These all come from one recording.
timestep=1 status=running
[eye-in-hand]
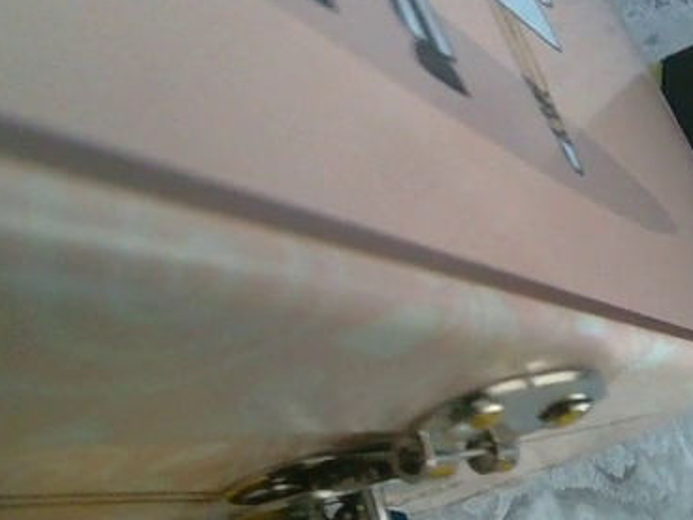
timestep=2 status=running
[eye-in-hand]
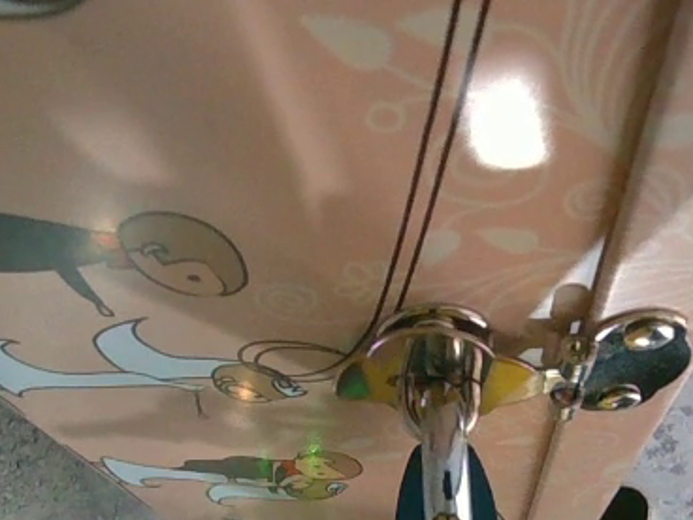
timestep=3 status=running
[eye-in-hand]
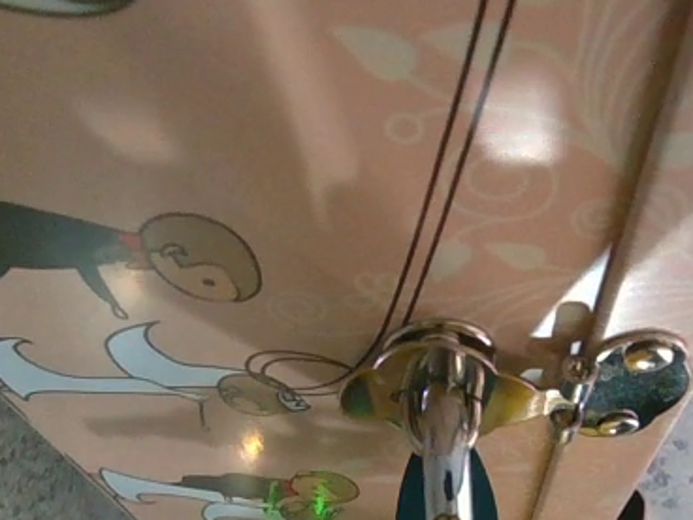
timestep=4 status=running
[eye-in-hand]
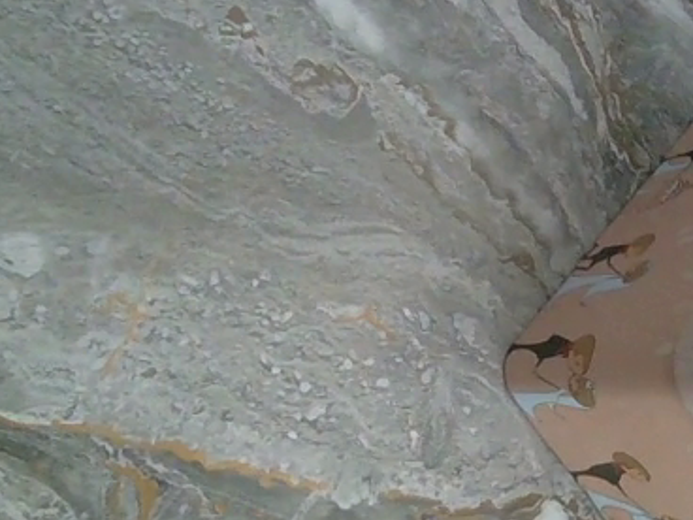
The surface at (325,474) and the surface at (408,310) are 0.054 m apart.
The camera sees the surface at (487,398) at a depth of 0.232 m.
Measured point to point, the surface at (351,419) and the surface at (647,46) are 0.197 m apart.
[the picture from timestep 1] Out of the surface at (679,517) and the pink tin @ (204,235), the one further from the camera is the surface at (679,517).
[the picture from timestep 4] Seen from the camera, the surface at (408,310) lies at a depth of 0.224 m.
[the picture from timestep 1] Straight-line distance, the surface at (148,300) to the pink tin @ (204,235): 0.004 m.
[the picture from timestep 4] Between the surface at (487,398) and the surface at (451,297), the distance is 0.035 m.
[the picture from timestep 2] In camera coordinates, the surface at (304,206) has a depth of 0.068 m.
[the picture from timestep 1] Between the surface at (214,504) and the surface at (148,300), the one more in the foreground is the surface at (148,300).
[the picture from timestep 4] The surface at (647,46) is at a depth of 0.293 m.
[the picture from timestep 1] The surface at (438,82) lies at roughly 0.061 m from the camera.
